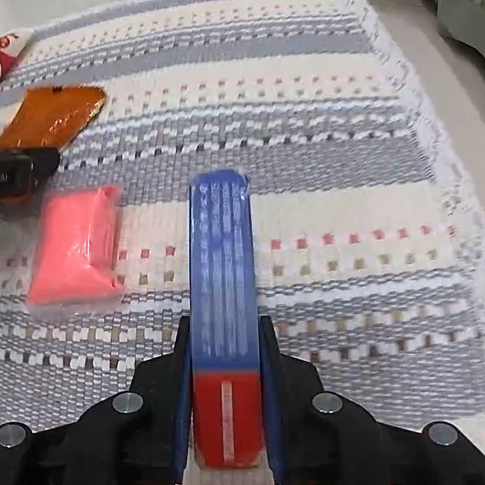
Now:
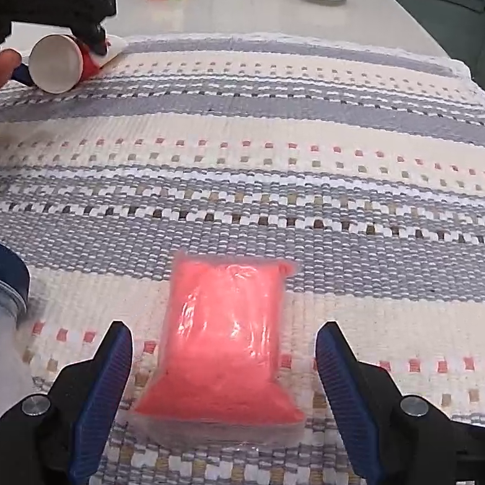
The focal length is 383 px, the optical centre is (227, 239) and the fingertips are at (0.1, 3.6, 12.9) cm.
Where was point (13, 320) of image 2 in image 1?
out of view
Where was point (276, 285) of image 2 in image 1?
[102, 205]
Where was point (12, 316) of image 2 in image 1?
out of view
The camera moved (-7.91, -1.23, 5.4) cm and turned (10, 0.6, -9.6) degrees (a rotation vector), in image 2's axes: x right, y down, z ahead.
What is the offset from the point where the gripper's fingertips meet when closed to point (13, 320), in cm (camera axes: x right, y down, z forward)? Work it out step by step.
In image 1: out of view, so can't triangulate
Depth ≈ 12.7 cm
Right of the camera ≈ -8.1 cm
Down from the camera ≈ 3.1 cm
From the fingertips = (right, down, depth) - fingertips = (-8.1, 3.1, 12.7) - (0.1, 3.6, 12.9) = (-8.2, -0.5, -0.2) cm
Would closing now pinch that exact spot? no
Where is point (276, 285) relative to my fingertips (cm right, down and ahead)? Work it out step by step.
In image 1: (102, 205)
Lens distortion: small
Without the rotation = (102, 205) rotated by (-10, -0.6, 9.6) degrees = (100, 251)
Parallax in x = 100 - 276 = -176 px
Pixels from centre = 100 - 227 = -127 px
Depth = (focal length * move right - pixels from centre * move ahead) / parallax = (383 * (-7.91) - (-127) * 5.4) / (-176) = (-3029.53 - (-685.8)) / (-176) = -2343.73 / (-176) = 13.3 cm
Right of the camera = (x - centre x) * depth / focal length = (276 - 227) * 13.3 / 383 = 1.7 cm
Down from the camera = (y - centre y) * depth / focal length = (285 - 239) * 13.3 / 383 = 1.6 cm
From the fingertips = (right, down, depth) - fingertips = (1.7, 1.6, 13.3) - (0.1, 3.6, 12.9) = (1.6, -2.0, 0.4) cm
Would closing now pinch that exact spot? no
